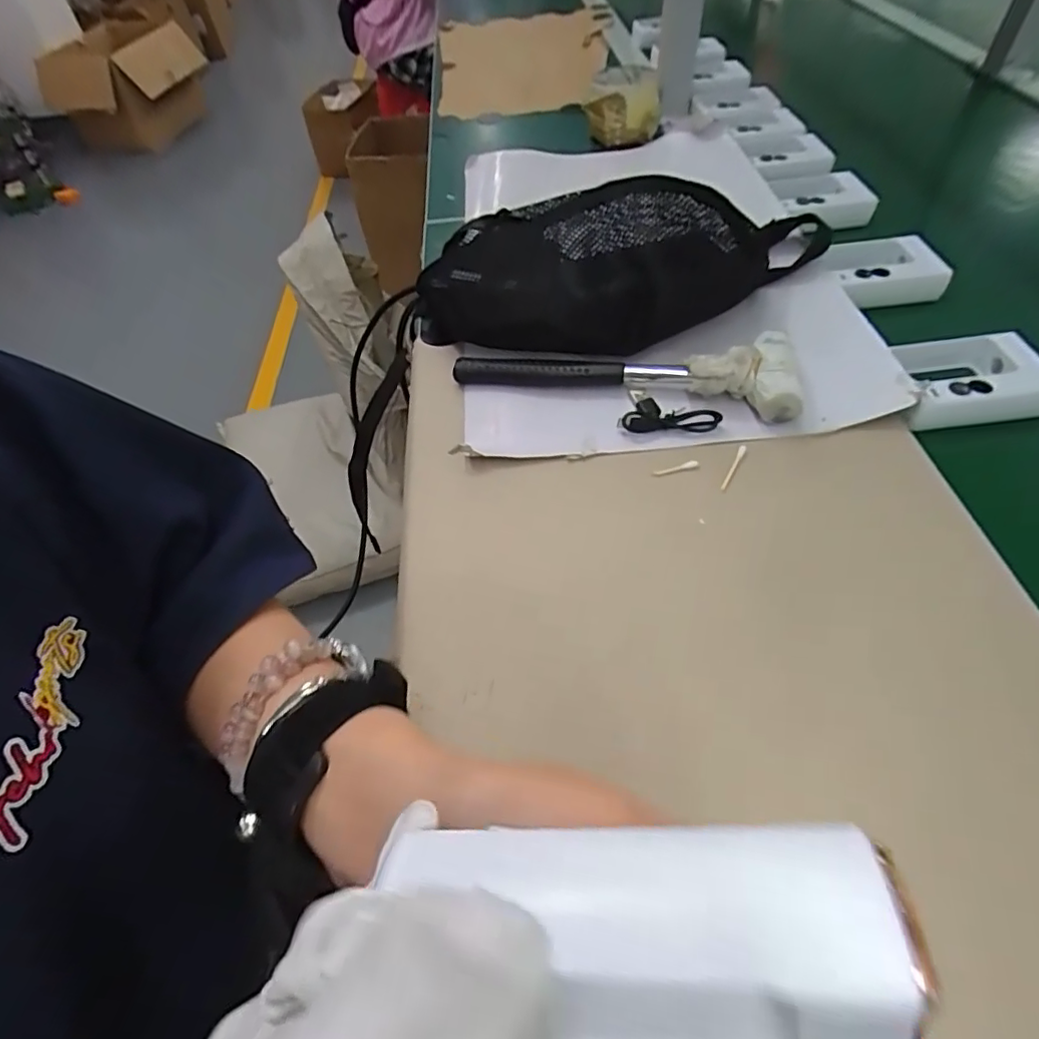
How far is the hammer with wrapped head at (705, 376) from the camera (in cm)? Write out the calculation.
Endpoints: (454, 376), (800, 378)
True size ~ 25.5 cm
Size in the image = sqrt((800 - 454)**2 + (378 - 376)**2) = 346 px
Focal length ~ 560 px
Distance = focal length * true size / size in the image = 560 * 25.5 / 346 = 41.3 cm
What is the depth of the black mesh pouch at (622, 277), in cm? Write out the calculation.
Endpoints: (419, 327), (825, 224)
True size ~ 33.3 cm
Size in the image = sqrt((825 - 419)**2 + (327 - 224)**2) = 419 px
Distance = focal length * true size / size in the image = 560 * 33.3 / 419 = 44.5 cm
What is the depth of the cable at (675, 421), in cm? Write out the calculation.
Endpoints: (621, 417), (722, 417)
True size ~ 7.1 cm
Size in the image = 722 - 621 = 101 px
Distance = focal length * true size / size in the image = 560 * 7.1 / 101 = 39.4 cm
